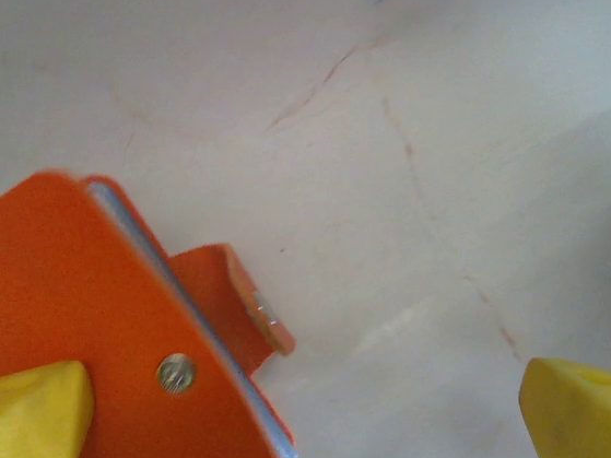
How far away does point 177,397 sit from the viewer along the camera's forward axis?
94mm

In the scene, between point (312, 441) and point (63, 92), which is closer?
point (63, 92)

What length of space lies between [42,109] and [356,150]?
0.287 ft

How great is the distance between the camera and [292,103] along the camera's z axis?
126mm

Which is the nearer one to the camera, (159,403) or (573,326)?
(159,403)

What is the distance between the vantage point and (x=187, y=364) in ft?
0.309

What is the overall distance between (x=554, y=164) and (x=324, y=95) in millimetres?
89

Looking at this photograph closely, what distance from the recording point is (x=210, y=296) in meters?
0.120

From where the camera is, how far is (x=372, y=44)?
132 millimetres

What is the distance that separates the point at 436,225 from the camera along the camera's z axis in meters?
0.142

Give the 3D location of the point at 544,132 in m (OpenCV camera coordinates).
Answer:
(0.085, -0.034, 0.152)

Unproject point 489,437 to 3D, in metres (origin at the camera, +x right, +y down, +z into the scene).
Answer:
(0.065, 0.074, 0.154)

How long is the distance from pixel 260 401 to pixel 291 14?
0.370ft

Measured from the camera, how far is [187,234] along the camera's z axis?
120 mm

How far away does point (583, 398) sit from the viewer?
2.95 inches

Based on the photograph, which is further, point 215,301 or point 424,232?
point 424,232

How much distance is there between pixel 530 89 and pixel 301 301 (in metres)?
0.108

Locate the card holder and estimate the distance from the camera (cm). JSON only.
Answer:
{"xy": [57, 310], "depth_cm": 9.0}
